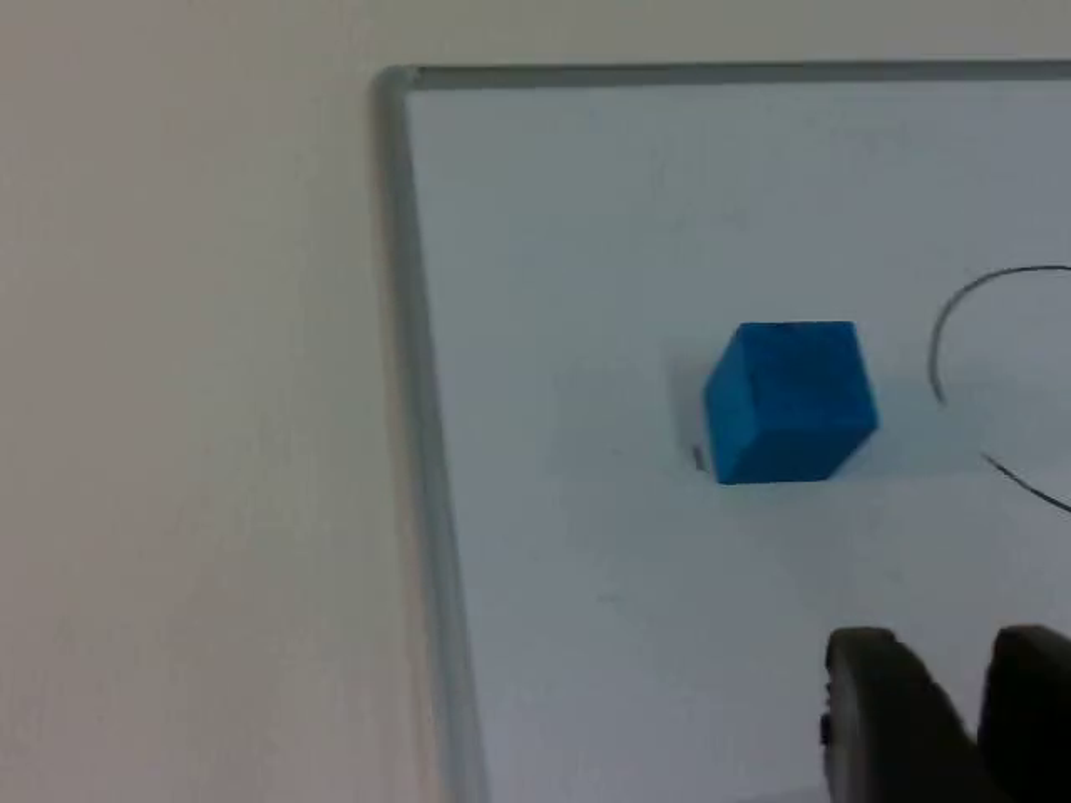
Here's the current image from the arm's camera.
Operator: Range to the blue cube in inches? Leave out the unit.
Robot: 16
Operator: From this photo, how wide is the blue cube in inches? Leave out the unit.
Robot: 3
